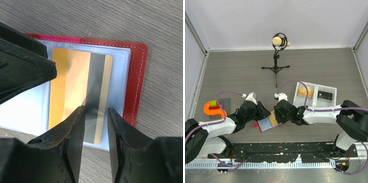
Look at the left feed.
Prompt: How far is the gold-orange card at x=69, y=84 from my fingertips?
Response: Around 3.4 centimetres, I'd say.

